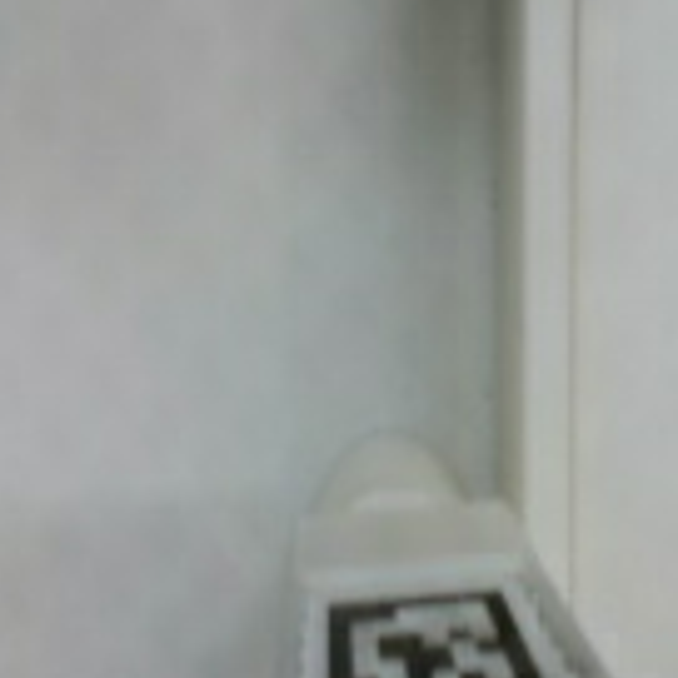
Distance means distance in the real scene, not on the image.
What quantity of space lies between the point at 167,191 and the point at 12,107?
1.04 inches

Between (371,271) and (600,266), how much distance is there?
4.2 cm

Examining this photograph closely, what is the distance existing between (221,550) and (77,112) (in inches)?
1.93

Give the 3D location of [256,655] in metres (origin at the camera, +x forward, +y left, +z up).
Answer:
(0.142, 0.015, -0.032)

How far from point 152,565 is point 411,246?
5.6 cm

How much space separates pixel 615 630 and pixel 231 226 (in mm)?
73

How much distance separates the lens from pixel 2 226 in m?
0.139

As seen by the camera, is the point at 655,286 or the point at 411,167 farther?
the point at 411,167

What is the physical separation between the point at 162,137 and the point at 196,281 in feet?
0.049

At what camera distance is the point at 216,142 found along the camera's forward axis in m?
0.137

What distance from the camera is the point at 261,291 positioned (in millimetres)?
139

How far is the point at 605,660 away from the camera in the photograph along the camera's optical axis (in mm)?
113

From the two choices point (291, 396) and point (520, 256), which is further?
point (291, 396)

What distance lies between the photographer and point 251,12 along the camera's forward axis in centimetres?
13.6

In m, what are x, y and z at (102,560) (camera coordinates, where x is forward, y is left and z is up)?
(0.142, 0.042, -0.022)

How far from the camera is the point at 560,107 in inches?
4.26

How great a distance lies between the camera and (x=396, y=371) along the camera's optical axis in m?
0.139

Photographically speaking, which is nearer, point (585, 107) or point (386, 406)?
point (585, 107)

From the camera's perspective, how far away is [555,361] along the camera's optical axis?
4.36 inches

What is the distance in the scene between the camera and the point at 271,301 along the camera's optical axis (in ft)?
0.455

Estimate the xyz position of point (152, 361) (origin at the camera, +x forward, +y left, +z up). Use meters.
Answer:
(0.140, 0.033, -0.002)
